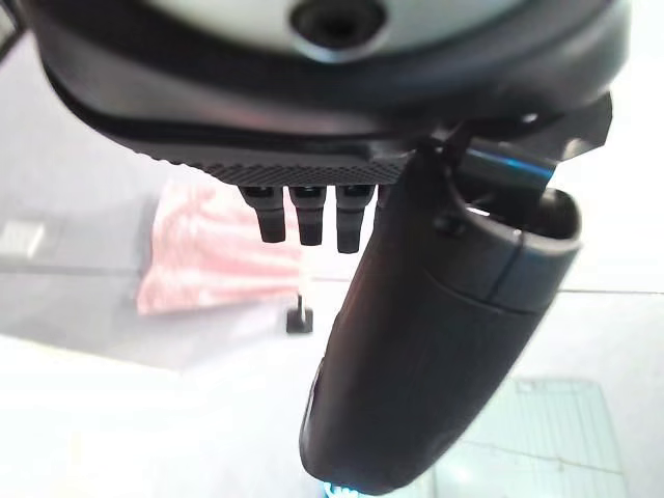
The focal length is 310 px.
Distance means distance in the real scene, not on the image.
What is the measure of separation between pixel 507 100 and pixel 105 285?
885 millimetres

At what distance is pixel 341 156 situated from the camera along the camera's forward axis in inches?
2.45

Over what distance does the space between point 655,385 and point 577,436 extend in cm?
25.3

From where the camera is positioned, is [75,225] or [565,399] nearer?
[565,399]

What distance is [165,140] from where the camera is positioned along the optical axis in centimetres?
6.1

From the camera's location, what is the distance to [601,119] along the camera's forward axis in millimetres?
45

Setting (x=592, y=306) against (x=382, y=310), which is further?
(x=592, y=306)

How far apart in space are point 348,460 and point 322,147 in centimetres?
7.8

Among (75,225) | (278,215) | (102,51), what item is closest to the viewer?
(102,51)

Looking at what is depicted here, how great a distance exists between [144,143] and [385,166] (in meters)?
0.050

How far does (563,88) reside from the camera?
0.141 ft

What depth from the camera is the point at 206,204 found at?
78.1 cm

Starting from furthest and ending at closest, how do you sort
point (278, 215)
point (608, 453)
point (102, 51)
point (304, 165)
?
point (608, 453) > point (278, 215) > point (304, 165) > point (102, 51)

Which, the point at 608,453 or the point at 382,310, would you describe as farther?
the point at 608,453

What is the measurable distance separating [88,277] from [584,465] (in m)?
1.179

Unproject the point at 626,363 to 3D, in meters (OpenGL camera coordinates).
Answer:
(0.704, -0.244, -0.738)

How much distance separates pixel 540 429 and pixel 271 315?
64.2 cm

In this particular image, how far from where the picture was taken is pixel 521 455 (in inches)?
25.55

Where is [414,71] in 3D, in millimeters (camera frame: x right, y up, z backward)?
(11, 26, -43)

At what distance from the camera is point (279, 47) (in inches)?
1.73

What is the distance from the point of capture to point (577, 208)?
0.048 m

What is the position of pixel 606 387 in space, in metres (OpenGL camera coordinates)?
(0.631, -0.290, -0.712)

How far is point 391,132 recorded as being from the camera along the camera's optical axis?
0.052m
